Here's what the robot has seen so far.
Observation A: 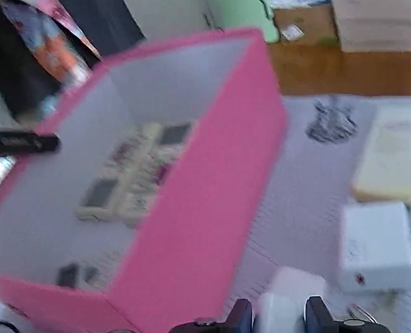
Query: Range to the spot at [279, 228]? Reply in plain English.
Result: About 0.30 metres.
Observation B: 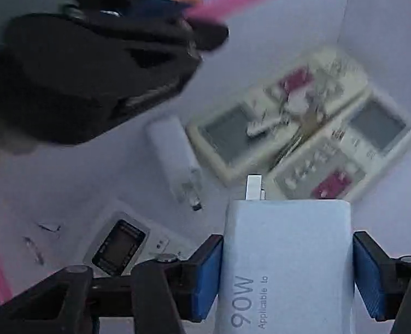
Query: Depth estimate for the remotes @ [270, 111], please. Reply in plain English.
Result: I'd say 0.28 metres.
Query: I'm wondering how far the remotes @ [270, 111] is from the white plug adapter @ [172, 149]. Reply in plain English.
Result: Close to 0.08 metres.
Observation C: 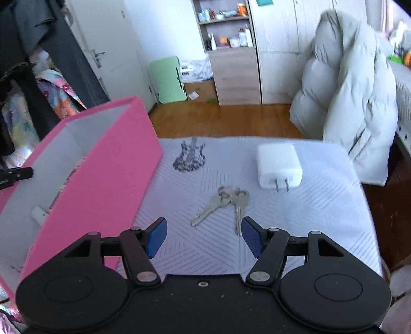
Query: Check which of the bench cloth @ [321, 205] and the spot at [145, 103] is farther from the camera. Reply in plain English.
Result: I'd go with the spot at [145, 103].
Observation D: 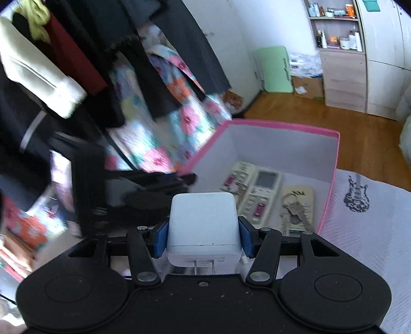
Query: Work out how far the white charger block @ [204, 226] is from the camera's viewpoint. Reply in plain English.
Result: Roughly 0.12 metres from the viewpoint.
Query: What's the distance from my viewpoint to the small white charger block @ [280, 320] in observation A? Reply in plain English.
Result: Estimated at 0.11 metres.
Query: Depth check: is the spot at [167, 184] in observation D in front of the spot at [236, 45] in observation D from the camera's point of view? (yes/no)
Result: yes
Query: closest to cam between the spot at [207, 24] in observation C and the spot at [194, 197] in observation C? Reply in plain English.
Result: The spot at [194, 197] in observation C is nearer.
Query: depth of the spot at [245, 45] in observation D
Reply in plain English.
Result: It's about 1.78 metres away.
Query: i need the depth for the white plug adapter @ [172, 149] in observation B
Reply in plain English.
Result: Maybe 0.24 metres.
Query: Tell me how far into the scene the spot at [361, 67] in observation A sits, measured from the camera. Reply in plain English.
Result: That's 1.80 metres.
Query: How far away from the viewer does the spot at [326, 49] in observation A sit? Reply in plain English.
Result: Somewhere near 2.06 metres.
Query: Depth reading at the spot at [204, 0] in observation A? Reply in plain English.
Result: 2.39 metres, roughly.
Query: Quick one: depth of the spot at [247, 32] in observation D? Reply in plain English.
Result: Around 1.73 metres.
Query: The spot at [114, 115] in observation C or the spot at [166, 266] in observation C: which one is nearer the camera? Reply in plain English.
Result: The spot at [166, 266] in observation C is nearer.
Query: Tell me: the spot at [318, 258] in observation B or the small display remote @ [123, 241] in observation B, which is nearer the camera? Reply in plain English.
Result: The spot at [318, 258] in observation B is closest.
